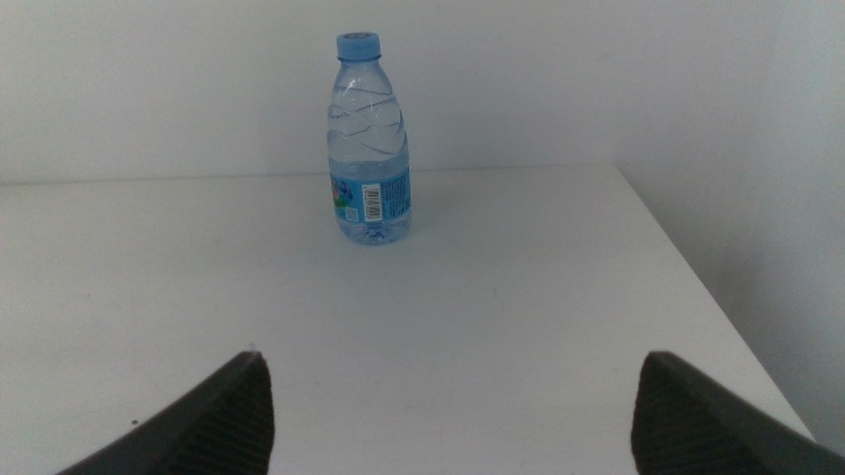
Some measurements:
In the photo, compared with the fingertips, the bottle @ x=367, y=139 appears higher.
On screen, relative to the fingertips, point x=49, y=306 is higher.
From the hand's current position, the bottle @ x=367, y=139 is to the left.
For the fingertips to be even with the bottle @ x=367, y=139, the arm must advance 360 millimeters.
